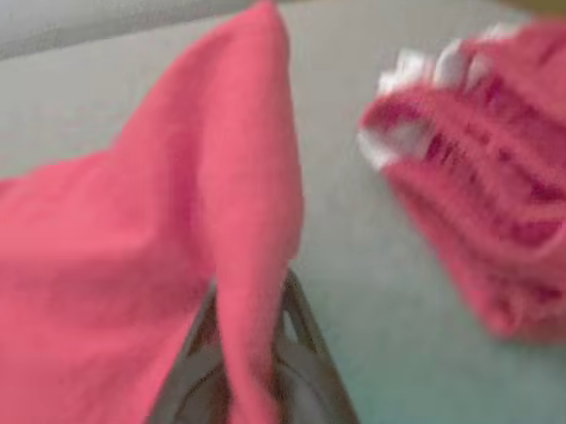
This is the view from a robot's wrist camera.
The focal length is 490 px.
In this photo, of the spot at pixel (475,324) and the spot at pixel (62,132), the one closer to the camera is the spot at pixel (475,324).
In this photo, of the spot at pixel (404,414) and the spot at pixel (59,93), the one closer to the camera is the spot at pixel (404,414).
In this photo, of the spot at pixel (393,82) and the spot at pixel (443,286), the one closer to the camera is the spot at pixel (443,286).
